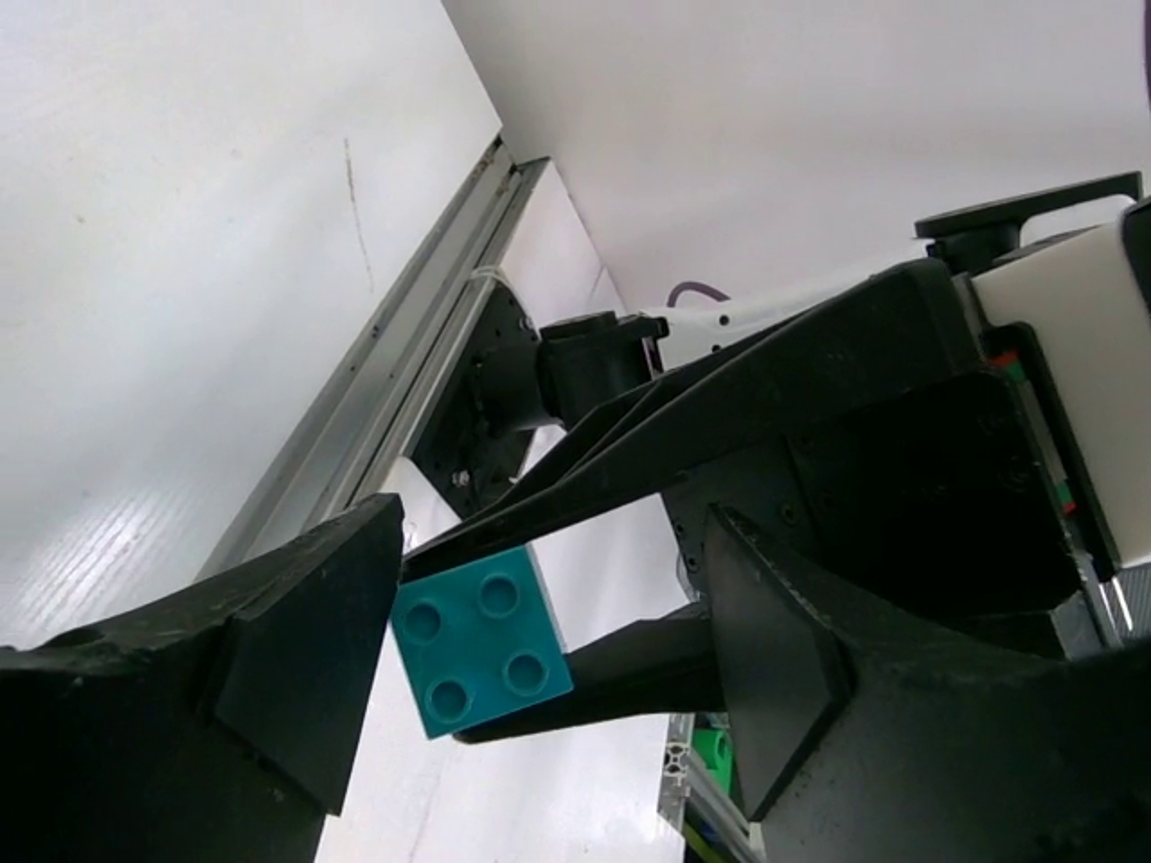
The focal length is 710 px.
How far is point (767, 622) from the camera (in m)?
0.099
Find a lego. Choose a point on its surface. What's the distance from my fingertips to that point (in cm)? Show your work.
Where the fingertips would meet: pixel (546, 517), depth ≈ 14.9 cm
Lego: pixel (477, 637), depth ≈ 14.3 cm
Forward = object depth - fingertip depth = 14.3 - 14.9 = -0.6 cm
Right of the fingertips ≈ -1.4 cm
Down from the fingertips ≈ 2.4 cm
Distance = √(forward² + right² + down²) = √((-0.6)² + (-1.4)² + 2.4²) = 2.8 cm
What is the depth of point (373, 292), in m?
0.456
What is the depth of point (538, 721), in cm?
14.6
